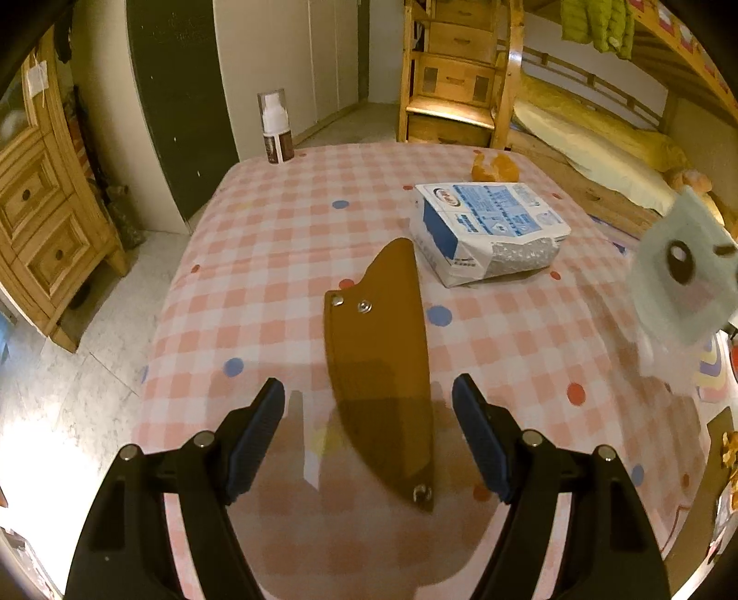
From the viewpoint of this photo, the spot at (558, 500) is 9.5 cm away.
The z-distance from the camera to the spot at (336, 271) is 18.7 cm.
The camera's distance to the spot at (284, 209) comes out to 23.6 cm.
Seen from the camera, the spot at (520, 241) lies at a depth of 16.1 cm.
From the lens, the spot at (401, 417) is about 12.3 cm away.
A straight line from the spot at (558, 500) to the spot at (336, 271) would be 19.2 cm long.
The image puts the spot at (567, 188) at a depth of 99.7 cm.
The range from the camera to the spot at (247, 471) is 7.2 cm.
